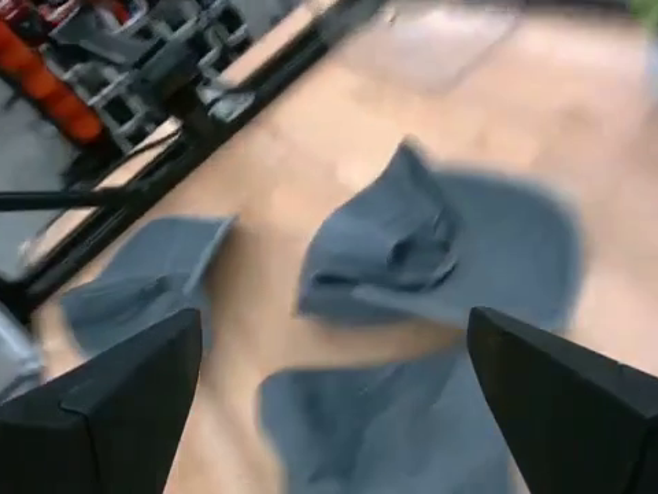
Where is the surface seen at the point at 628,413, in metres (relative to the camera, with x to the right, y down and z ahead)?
(0.041, 0.023, 0.064)

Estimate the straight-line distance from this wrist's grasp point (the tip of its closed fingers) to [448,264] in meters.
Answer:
0.269

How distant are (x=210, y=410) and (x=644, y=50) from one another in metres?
0.524

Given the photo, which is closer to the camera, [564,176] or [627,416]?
[627,416]

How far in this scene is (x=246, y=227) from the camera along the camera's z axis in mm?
520

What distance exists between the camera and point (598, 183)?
14.89 inches

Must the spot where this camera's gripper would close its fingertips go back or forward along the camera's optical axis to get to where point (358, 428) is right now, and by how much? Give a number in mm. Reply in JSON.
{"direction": "forward", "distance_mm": 210}

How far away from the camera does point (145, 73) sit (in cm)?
53.7

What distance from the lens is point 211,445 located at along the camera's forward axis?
37.7 cm

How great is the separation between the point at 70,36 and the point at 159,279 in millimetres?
439

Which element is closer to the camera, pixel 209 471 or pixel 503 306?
pixel 503 306

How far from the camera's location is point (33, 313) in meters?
0.595

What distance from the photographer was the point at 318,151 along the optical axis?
544mm

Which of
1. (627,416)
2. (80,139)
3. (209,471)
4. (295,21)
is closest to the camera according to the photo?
(627,416)

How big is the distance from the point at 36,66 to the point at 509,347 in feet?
8.909

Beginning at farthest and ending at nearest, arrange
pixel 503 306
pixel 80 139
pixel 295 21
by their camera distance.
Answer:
1. pixel 80 139
2. pixel 295 21
3. pixel 503 306

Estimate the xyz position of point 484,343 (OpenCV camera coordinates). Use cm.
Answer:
(3.4, 2.1, 10.1)

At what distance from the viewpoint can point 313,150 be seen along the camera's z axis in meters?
0.550

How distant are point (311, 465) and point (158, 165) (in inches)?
20.07

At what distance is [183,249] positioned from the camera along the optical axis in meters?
0.518

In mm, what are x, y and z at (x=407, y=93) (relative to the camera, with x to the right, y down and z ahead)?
(92, -182, 538)

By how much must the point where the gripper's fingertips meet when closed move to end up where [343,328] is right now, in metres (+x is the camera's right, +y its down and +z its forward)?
(0.011, 0.053, 0.284)

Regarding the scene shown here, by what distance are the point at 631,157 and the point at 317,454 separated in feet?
1.121

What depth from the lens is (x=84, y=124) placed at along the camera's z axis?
2.394 metres

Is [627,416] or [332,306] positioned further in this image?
[332,306]

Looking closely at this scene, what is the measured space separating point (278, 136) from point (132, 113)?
1.803 m

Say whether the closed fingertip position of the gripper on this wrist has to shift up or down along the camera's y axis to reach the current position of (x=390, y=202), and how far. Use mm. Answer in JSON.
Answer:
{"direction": "up", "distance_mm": 62}
